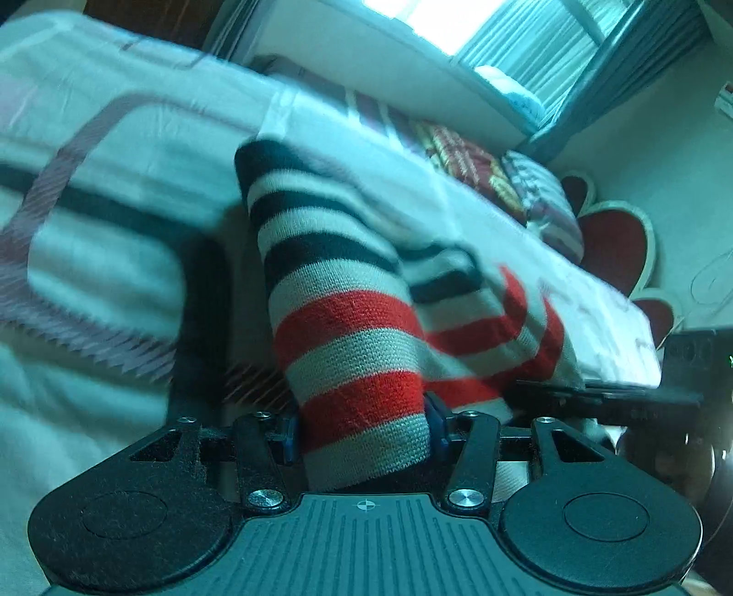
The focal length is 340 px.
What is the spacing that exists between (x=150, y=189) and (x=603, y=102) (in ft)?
8.154

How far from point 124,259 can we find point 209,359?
2.85 inches

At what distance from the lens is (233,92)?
11.26 inches

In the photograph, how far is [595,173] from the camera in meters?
1.816

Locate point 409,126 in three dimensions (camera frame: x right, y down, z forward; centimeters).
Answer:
(23.9, -101.3, 162.6)

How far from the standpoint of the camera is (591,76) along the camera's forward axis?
135.2 centimetres

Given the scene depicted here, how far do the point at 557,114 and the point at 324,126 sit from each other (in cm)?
212.9

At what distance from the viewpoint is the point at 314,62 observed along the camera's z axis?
4.505 ft

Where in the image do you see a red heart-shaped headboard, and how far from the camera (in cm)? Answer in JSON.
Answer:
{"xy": [615, 242], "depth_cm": 161.6}

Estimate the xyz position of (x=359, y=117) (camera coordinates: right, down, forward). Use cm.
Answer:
(-2.1, -87.3, 132.5)

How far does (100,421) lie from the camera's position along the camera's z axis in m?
0.105

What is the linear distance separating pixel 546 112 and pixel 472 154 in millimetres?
1068

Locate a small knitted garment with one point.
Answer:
(348, 329)

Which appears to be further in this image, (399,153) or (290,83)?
(290,83)

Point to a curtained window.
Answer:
(527,55)

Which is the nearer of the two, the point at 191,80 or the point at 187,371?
the point at 187,371

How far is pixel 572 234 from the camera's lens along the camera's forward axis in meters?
1.584

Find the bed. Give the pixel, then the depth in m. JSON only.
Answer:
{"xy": [115, 229], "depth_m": 0.149}

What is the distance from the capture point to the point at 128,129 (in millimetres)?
184

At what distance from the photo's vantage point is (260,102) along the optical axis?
303mm

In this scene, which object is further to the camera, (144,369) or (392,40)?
(392,40)
